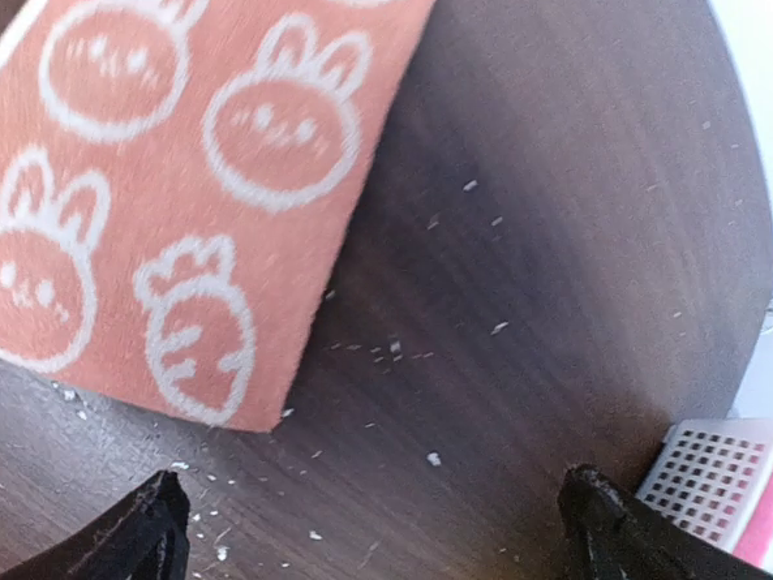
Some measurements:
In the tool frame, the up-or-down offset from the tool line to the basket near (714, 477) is 0.144 m down.
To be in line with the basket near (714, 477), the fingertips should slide 0.248 m to the right.
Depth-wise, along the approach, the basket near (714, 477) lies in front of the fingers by 0.082 m.
